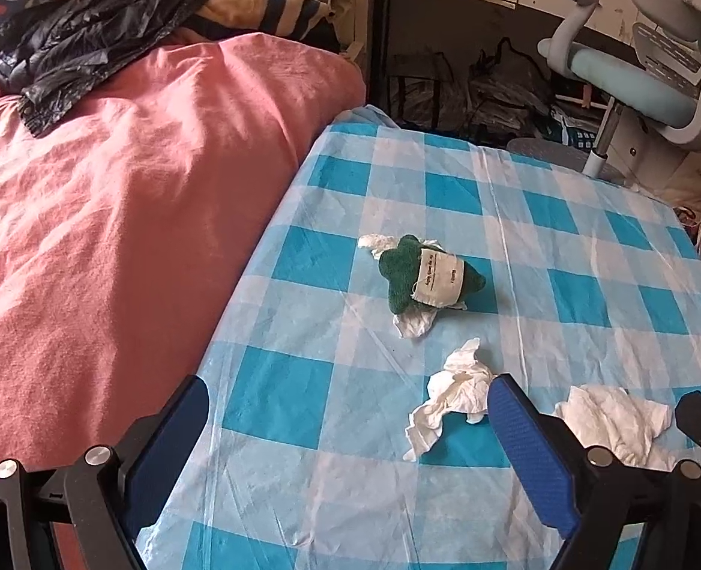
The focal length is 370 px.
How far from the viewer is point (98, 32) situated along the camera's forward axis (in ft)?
1.34

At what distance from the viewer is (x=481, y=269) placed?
0.28 m

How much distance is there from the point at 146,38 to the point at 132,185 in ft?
1.21

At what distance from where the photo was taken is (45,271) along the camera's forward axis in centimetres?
18.3

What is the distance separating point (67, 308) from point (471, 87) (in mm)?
1428

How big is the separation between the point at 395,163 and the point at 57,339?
0.34m

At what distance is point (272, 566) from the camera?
0.458 feet

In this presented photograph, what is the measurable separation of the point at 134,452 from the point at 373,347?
0.570ft

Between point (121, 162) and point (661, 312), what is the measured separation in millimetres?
503

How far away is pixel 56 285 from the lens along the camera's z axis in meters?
0.18

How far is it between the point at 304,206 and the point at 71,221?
0.20m

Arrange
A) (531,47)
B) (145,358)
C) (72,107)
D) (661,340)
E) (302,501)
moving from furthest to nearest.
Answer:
(531,47) → (72,107) → (661,340) → (145,358) → (302,501)

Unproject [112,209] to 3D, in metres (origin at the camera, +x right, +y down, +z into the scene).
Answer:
(-0.173, -0.054, 0.225)

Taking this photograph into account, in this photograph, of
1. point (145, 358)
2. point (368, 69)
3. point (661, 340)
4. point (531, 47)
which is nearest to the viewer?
point (145, 358)

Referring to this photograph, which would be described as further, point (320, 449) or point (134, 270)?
point (134, 270)

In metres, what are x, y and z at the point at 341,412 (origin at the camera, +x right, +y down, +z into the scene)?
(-0.005, 0.072, 0.201)

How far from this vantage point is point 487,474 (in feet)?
0.58

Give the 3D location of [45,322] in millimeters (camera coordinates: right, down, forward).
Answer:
(-186, 24, 169)

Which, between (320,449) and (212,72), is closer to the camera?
(320,449)

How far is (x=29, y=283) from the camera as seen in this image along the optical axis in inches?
6.88

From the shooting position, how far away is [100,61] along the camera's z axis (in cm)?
37.0

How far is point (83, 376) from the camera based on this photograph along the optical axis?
0.546ft
